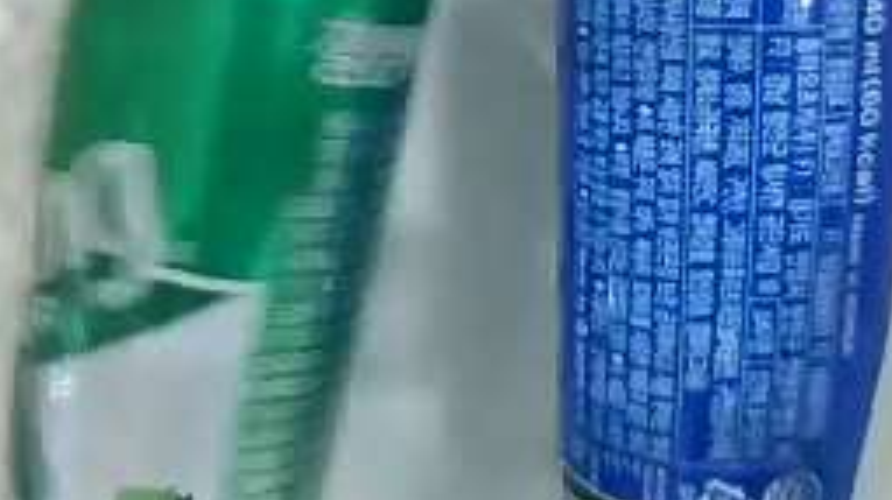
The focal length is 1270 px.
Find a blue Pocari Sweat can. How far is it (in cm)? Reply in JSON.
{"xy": [736, 43], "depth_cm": 15.2}
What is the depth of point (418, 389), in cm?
22.1
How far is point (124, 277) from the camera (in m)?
0.166
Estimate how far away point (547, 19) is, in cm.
20.4
